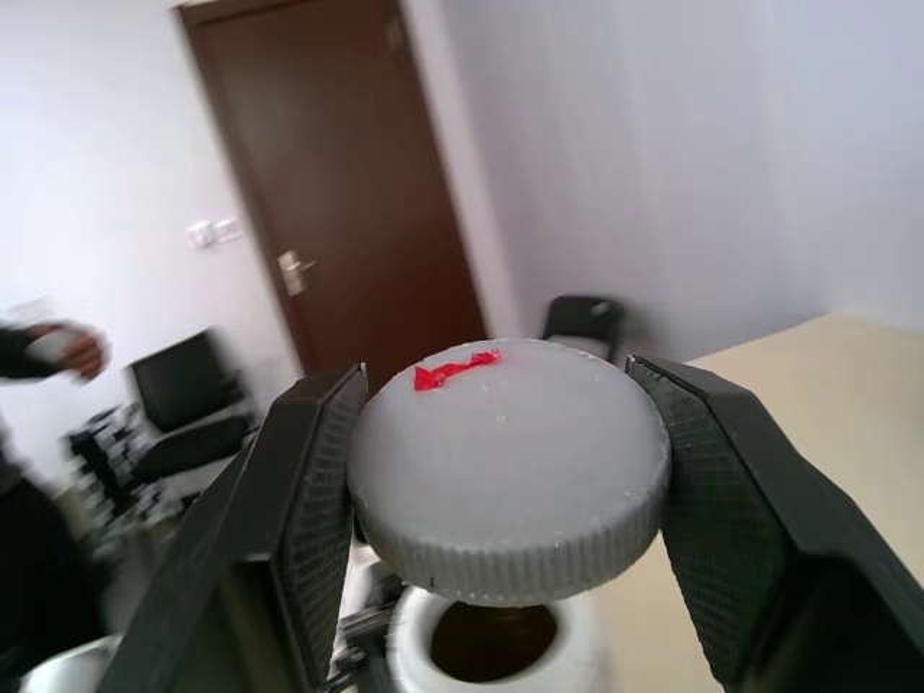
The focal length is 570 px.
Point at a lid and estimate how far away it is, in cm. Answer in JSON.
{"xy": [507, 481], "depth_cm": 7.8}
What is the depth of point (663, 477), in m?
0.078
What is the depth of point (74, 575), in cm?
92.5
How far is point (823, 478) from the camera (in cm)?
6.3
